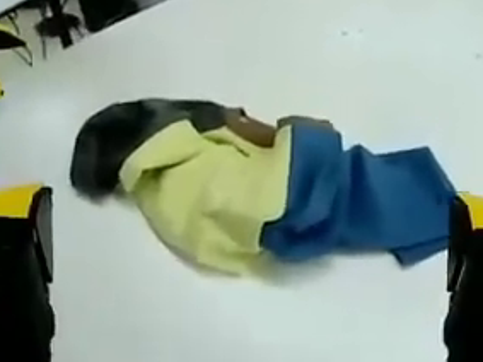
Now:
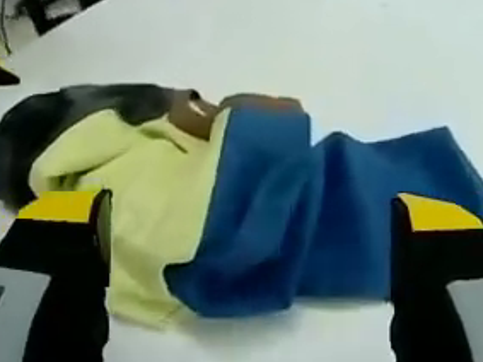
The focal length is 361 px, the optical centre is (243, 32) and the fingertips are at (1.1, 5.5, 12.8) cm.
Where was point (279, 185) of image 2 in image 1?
[329, 175]
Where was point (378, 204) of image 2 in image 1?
[386, 192]
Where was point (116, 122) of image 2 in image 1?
[191, 129]
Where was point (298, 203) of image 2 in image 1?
[338, 188]
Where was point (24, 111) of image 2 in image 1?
[107, 118]
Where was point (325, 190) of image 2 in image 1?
[352, 180]
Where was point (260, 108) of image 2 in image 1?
[309, 126]
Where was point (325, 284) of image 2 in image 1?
[352, 240]
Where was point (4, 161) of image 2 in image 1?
[89, 157]
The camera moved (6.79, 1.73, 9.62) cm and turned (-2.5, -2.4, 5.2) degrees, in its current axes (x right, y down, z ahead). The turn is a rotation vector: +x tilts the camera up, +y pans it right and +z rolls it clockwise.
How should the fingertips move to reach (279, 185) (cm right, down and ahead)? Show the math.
Same point in image 1: (329, 175)
Lens distortion: too large to triangulate
Estimated depth: about 16.3 cm
Right of the camera: about 1.7 cm
Down from the camera: about 7.4 cm
From the fingertips = (right, down, depth) - fingertips = (1.7, 7.4, 16.3) - (1.1, 5.5, 12.8) = (0.6, 1.9, 3.5) cm
Between the fingers? no
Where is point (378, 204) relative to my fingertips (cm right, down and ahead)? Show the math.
Same point in image 1: (386, 192)
Lens distortion: too large to triangulate
Estimated depth: about 16.8 cm
Right of the camera: about 7.2 cm
Down from the camera: about 9.1 cm
From the fingertips = (right, down, depth) - fingertips = (7.2, 9.1, 16.8) - (1.1, 5.5, 12.8) = (6.1, 3.6, 4.0) cm
Between the fingers? no
